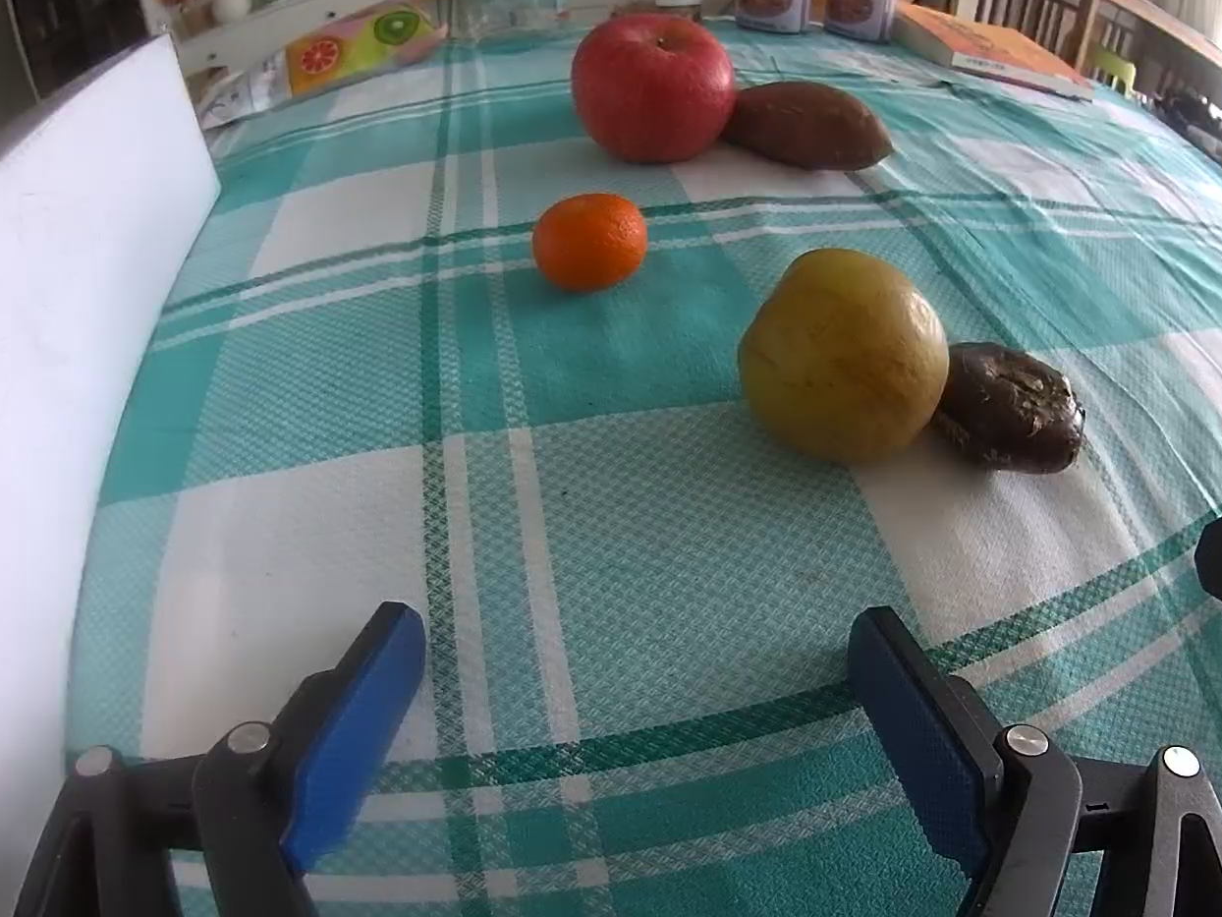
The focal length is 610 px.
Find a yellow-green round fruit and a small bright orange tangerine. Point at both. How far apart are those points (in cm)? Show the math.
Yellow-green round fruit: pixel (844, 357), depth ≈ 11.3 cm
Small bright orange tangerine: pixel (587, 242), depth ≈ 16.5 cm
Offset in the image plane ≈ 6.8 cm
Depth offset = 16.5 - 11.3 = 5.2 cm
Total distance = √(offset in the image plane² + depth offset²) = √(6.8² + 5.2²) = 8.6 cm
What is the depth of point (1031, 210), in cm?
23.0
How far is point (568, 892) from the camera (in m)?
0.09
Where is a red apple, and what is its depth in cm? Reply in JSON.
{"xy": [652, 78], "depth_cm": 19.5}
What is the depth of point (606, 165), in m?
0.23
